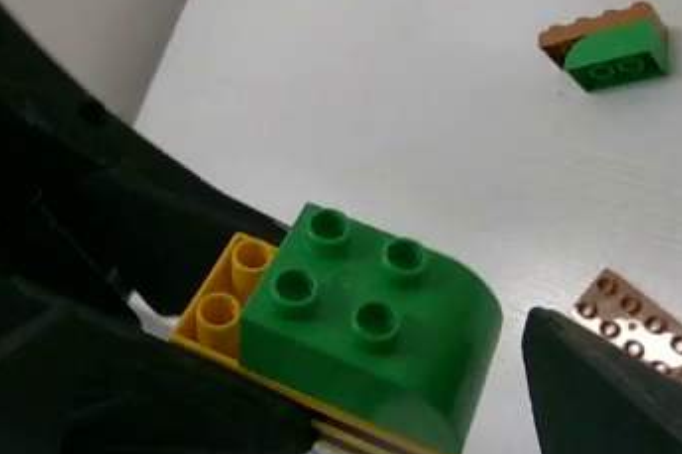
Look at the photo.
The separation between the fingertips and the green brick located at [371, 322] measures 1.4 centimetres.
